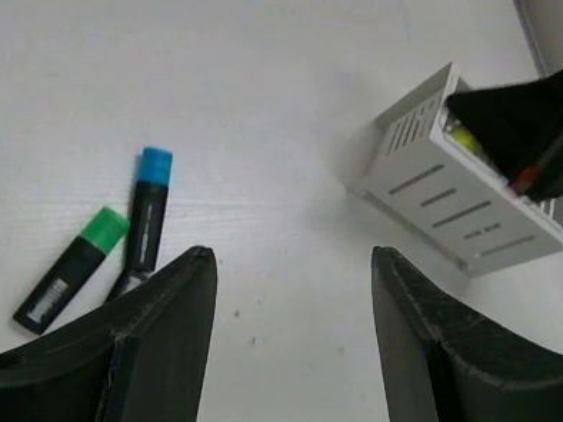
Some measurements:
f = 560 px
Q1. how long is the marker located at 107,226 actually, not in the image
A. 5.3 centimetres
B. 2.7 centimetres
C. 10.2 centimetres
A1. C. 10.2 centimetres

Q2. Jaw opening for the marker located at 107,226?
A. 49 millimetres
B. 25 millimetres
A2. B. 25 millimetres

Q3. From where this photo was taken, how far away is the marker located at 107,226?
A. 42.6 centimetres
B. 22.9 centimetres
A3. A. 42.6 centimetres

